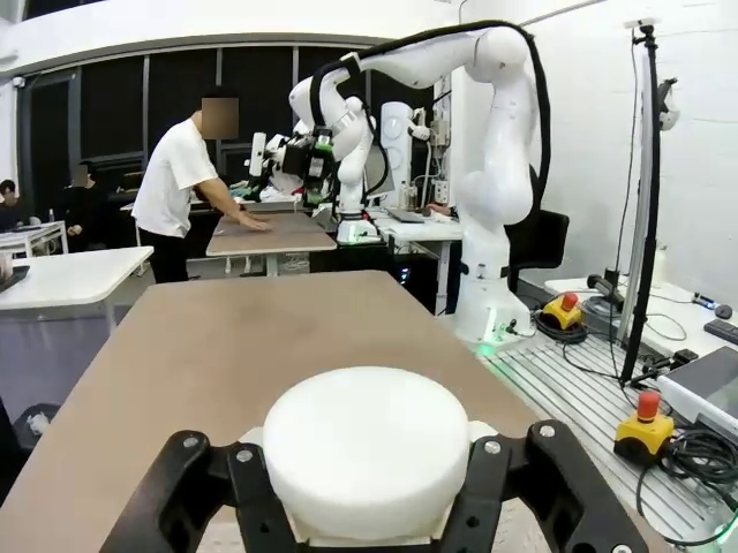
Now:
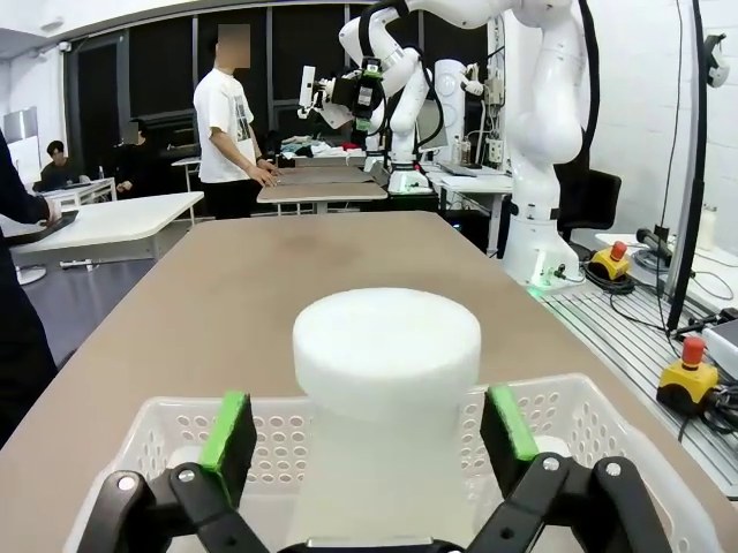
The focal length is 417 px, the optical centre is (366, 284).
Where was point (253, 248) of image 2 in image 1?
[207, 318]
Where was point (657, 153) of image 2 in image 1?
[604, 189]
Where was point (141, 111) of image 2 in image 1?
[91, 152]
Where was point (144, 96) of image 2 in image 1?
[95, 137]
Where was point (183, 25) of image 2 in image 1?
[135, 65]
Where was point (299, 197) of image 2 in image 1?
[249, 249]
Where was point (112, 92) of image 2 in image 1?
[63, 132]
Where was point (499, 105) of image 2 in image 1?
[445, 146]
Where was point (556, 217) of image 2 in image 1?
[506, 274]
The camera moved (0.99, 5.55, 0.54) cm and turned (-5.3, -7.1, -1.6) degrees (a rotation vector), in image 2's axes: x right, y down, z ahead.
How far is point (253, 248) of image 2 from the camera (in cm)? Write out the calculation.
In image 1: (207, 318)
Lens distortion: too large to triangulate
Depth ≈ 76.8 cm
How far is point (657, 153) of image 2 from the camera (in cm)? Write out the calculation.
In image 1: (604, 189)
Lens distortion: too large to triangulate
Depth ≈ 240.6 cm
